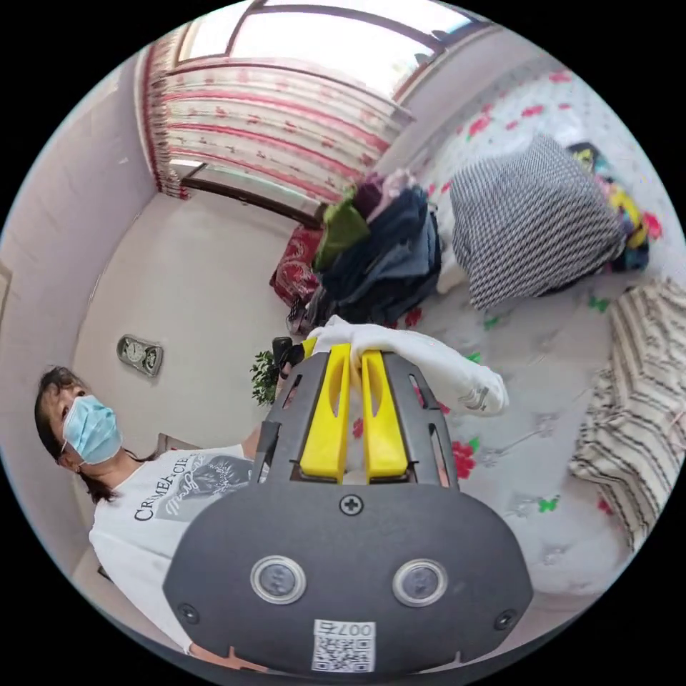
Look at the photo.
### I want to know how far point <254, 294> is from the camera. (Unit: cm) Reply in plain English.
It's about 164 cm away.

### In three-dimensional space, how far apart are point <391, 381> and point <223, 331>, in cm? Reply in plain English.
About 176 cm, straight-line.

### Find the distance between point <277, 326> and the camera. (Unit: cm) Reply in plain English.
Point <277, 326> sits about 170 cm away.

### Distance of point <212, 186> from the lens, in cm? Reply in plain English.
I'd say 110 cm.

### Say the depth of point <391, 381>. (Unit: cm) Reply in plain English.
Depth: 9 cm.

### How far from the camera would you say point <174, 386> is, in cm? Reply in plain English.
Around 132 cm.

